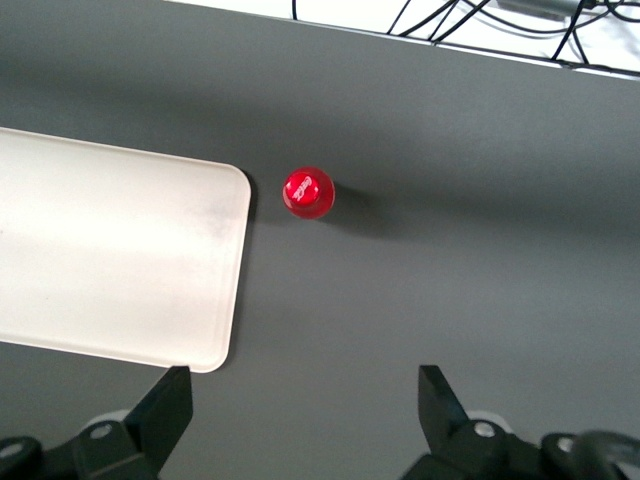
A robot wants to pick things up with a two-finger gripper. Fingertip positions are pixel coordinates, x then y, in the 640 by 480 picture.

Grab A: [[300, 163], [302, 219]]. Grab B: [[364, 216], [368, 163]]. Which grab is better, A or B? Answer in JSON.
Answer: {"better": "A", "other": "misses"}

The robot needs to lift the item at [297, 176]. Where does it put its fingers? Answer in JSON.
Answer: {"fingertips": [[292, 236], [326, 153]]}

